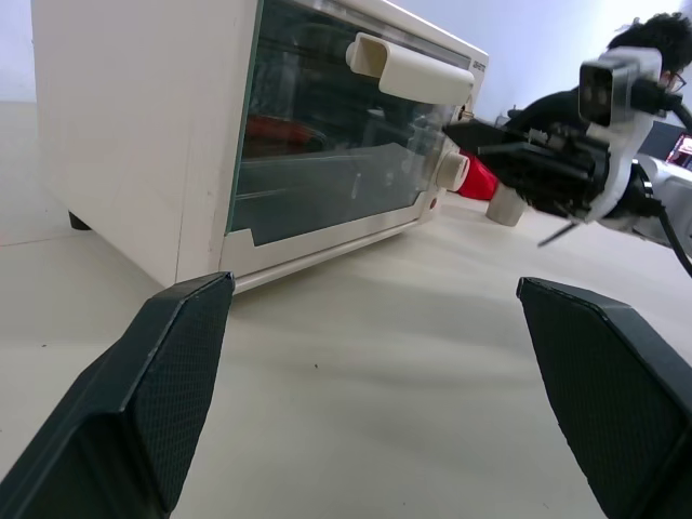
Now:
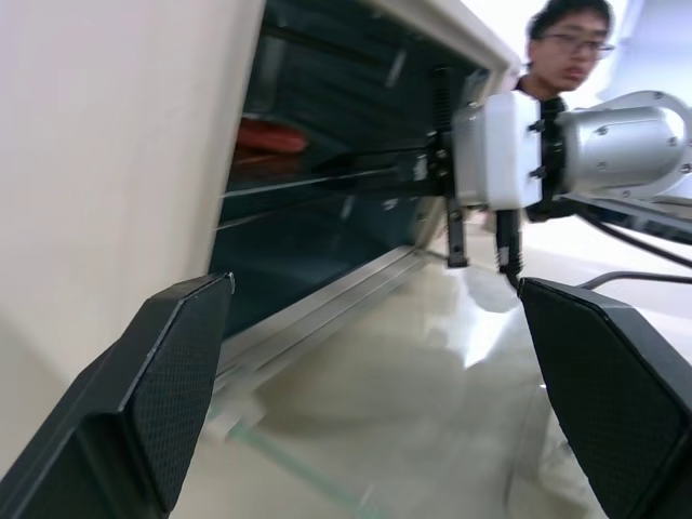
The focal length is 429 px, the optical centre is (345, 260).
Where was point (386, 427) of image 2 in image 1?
[386, 340]
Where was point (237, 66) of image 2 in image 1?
moved
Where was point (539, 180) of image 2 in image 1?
moved
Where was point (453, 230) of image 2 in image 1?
moved
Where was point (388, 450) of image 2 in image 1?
[385, 353]
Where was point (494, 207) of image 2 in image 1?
moved
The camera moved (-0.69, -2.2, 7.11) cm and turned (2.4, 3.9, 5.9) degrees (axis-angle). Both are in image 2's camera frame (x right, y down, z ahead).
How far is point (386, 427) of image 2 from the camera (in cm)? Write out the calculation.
Same point in image 1: (386, 340)
Lens distortion: small
Corrected for the turn = (386, 340) rotated by (-2.4, -3.9, -5.9) degrees = (366, 355)
Parallax in y = 355 - 427 = -72 px
Pixels from centre = 355 - 260 = 95 px
Depth = (focal length * move down - pixels from centre * move ahead) / parallax = (429 * (-2.2) - 95 * 7.11) / (-72) = (-943.8 - 675.45) / (-72) = -1619.25 / (-72) = 22.5 cm
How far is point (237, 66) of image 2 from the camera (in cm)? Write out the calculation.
Same point in image 1: it moved, so can't triangulate
Estimated depth ~ 12.9 cm
